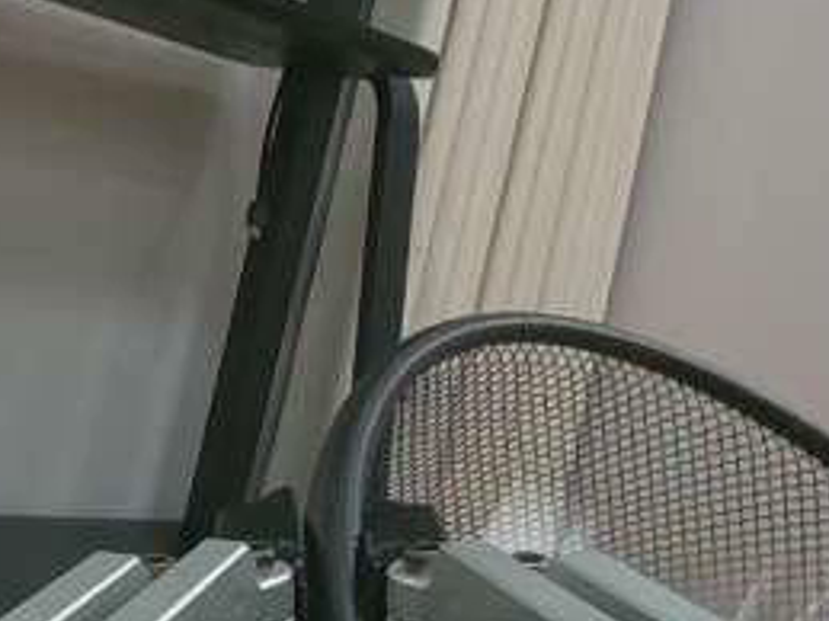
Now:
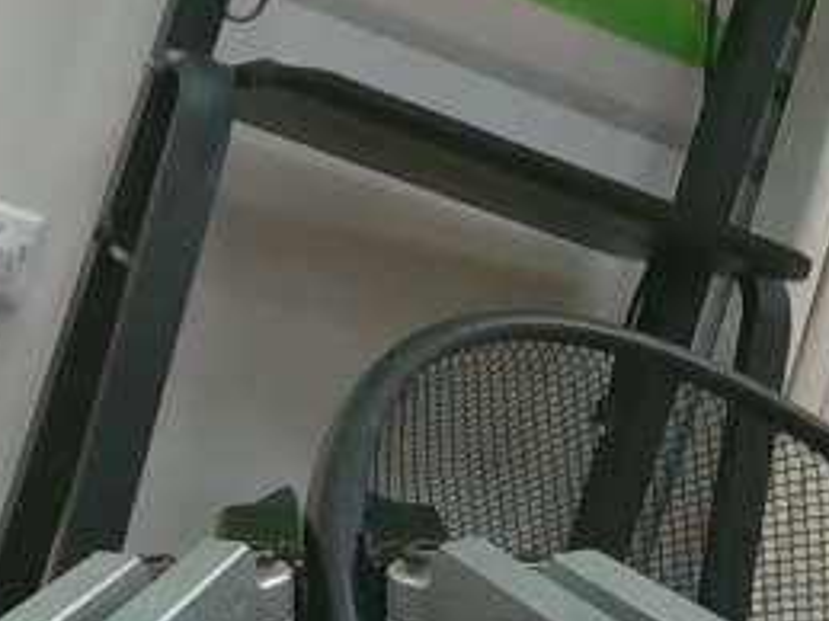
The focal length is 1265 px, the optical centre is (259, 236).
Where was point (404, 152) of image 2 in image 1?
out of view
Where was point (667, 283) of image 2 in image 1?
[306, 89]
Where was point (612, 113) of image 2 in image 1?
out of view
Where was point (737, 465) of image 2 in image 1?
[381, 252]
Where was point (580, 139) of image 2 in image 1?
out of view
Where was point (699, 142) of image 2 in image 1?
out of view
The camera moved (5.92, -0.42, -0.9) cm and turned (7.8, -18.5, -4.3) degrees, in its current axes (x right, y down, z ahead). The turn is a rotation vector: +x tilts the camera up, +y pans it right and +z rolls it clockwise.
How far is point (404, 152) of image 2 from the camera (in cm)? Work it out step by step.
Same point in image 1: out of view, so can't triangulate
Estimated depth ≈ 96.3 cm
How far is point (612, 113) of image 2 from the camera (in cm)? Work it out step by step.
Same point in image 1: out of view, so can't triangulate
Estimated depth ≈ 125.5 cm
